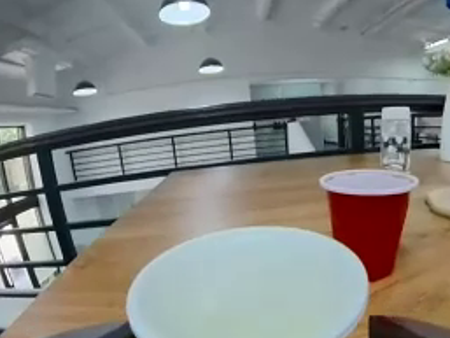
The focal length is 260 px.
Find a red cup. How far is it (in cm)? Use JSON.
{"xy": [370, 202], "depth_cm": 16.3}
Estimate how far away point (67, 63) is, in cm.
369.4
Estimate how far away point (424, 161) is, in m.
0.669
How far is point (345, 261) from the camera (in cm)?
9.6
